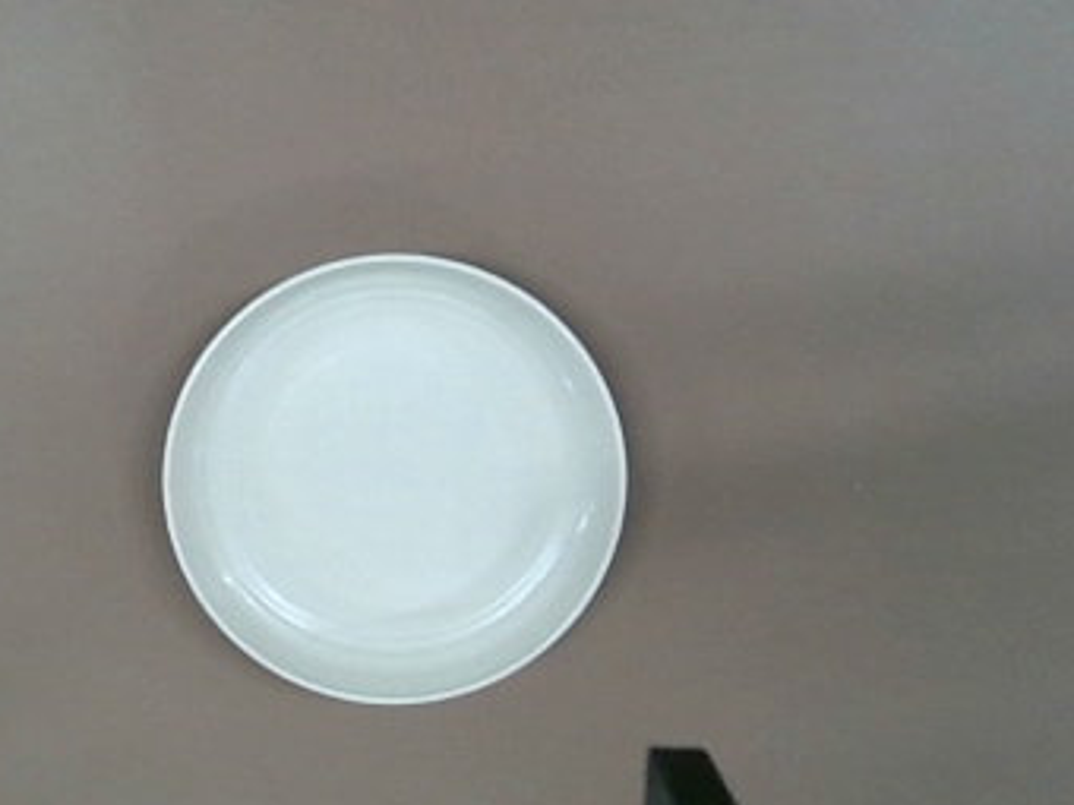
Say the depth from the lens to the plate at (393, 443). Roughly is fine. 21 inches
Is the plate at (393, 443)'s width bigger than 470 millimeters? no
